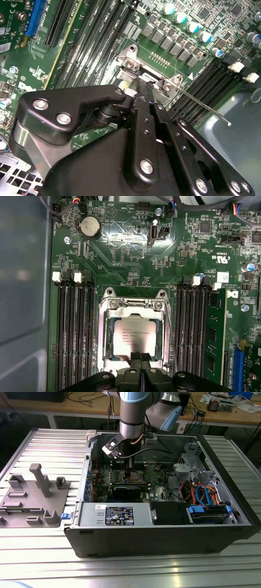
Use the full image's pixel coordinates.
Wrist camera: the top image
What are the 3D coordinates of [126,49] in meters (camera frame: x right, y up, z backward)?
(-0.003, 0.045, -0.152)

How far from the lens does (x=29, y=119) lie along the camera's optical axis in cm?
6.4

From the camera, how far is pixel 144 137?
0.08 meters

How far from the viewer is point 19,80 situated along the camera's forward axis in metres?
0.17

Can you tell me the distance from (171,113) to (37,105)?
14.8 cm

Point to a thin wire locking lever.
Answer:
[203, 105]

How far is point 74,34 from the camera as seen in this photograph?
135 millimetres

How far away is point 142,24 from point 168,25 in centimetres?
2.3

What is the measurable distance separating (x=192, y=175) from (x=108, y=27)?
0.13 m

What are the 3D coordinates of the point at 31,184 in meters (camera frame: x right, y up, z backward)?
(-0.152, -0.135, -0.246)

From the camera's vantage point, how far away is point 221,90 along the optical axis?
6.68 inches

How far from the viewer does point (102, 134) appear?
0.676 ft

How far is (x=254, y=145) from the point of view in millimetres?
136

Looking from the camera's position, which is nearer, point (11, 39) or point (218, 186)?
point (218, 186)

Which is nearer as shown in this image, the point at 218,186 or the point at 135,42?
the point at 218,186

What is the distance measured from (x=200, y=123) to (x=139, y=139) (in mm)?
144

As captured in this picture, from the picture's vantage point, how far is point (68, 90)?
8.6 cm
